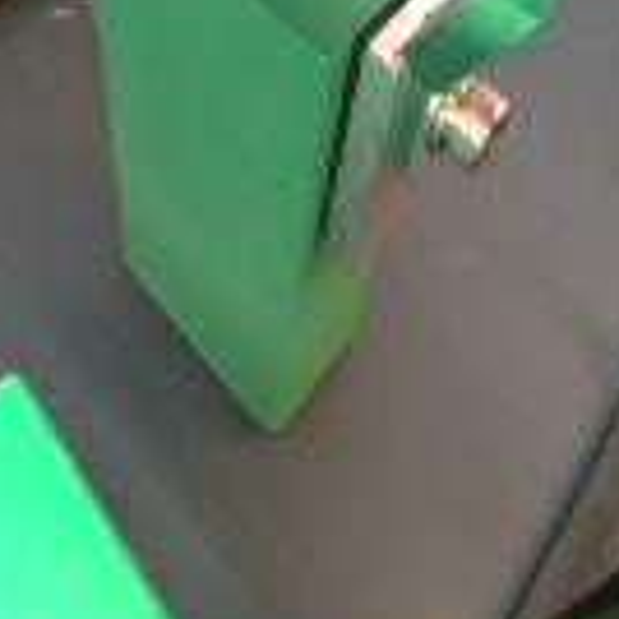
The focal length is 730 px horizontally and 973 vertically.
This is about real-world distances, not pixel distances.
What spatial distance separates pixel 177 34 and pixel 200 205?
0.116 feet

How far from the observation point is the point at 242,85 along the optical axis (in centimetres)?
12.9

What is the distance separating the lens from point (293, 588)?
17.4cm

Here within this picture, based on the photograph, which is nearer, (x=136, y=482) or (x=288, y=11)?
(x=288, y=11)

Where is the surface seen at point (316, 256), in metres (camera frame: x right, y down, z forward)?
(0.001, -0.008, 0.152)

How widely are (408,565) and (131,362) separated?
79 millimetres

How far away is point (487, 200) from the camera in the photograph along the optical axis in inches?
8.98

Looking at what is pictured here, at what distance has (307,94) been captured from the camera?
0.12m

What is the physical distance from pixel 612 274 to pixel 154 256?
5.17 inches

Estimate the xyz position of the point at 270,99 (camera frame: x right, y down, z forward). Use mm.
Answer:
(-7, -27, 125)

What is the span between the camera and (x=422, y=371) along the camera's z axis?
0.20 meters

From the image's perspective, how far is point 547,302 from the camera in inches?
8.53

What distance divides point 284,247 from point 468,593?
80 mm

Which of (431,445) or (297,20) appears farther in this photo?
(431,445)

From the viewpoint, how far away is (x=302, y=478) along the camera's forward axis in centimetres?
18.5

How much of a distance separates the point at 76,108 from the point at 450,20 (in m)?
0.14

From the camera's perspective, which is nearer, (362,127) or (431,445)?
(362,127)

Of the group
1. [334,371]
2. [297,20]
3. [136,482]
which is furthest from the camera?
[334,371]

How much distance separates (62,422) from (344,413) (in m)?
0.07

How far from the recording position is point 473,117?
12.1cm

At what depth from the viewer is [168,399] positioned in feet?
0.62

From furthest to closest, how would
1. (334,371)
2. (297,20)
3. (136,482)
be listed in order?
(334,371) → (136,482) → (297,20)

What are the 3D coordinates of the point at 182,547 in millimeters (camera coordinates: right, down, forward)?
(-31, 43, 173)
